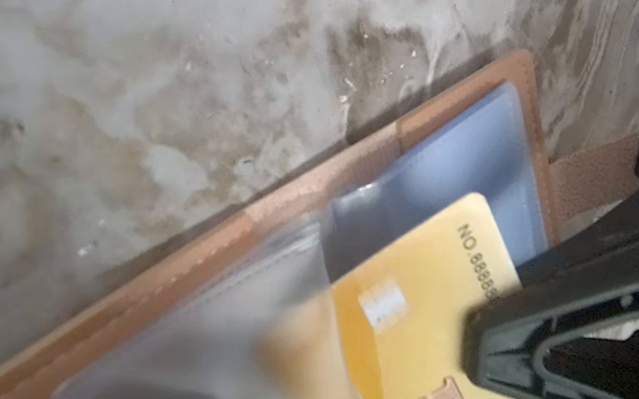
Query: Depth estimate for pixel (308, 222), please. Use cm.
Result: 11.8 cm
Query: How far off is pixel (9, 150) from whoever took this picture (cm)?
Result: 7.9 cm
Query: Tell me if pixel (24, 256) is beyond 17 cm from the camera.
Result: No
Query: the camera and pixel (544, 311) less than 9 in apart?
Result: Yes
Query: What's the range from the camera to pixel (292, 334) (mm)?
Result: 117 mm
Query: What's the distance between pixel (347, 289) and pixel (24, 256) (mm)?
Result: 62 mm
